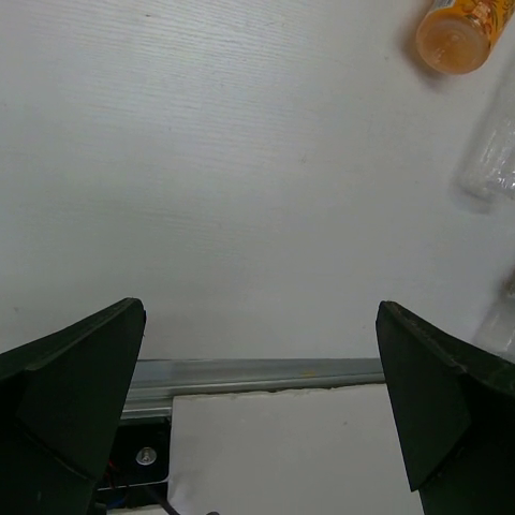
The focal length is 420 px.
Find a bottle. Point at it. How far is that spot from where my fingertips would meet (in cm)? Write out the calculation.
Where the fingertips would meet: pixel (257, 309), depth ≈ 14.9 cm
Bottle: pixel (458, 34), depth ≈ 34.1 cm
Forward = object depth - fingertip depth = 34.1 - 14.9 = 19.2 cm
Right of the fingertips ≈ 15.7 cm
Down from the fingertips ≈ -20.2 cm
Straight-line distance = √(forward² + right² + down²) = √(19.2² + 15.7² + (-20.2)²) = 32.0 cm
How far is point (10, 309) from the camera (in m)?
0.353
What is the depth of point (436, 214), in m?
0.446
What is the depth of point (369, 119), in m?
0.399
